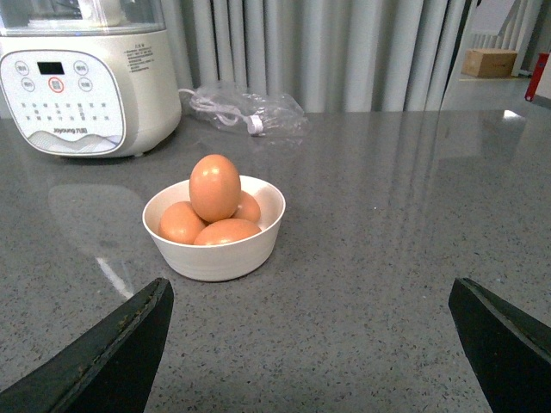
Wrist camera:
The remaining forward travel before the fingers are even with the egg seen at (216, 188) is 0.17 m.
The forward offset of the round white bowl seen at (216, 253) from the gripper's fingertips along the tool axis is 0.12 m.
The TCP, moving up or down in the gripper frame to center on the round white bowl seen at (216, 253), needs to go 0.08 m down.
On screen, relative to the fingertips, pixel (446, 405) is lower.
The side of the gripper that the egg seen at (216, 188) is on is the left.
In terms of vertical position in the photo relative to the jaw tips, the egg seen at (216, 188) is further up.
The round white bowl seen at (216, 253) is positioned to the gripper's left.
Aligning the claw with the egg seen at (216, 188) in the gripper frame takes 0.06 m left and 0.05 m down.
